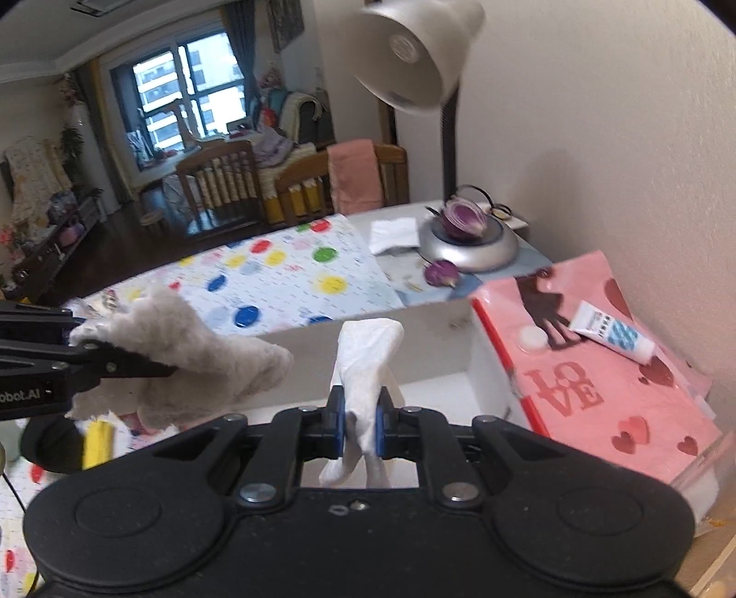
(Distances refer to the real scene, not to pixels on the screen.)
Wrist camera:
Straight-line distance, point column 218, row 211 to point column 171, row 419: 1737 millimetres.
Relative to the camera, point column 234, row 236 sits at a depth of 1464 millimetres.
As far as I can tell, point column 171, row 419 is 139 millimetres from the camera.
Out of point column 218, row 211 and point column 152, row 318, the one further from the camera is point column 218, row 211.
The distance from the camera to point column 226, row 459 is 75 millimetres.
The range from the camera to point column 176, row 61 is 3057 millimetres.
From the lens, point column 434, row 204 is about 671 millimetres away.
